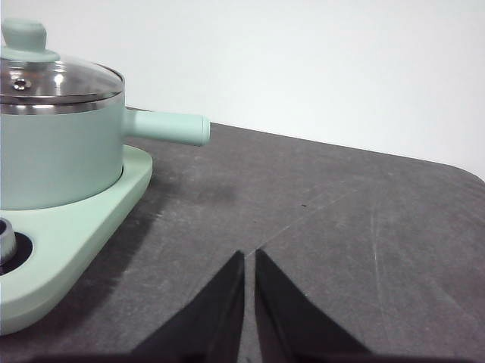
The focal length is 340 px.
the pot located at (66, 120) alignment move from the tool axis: left 5 in, then up 1 in
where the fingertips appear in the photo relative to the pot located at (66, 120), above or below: below
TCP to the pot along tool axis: 6 in
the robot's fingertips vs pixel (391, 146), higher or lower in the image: lower
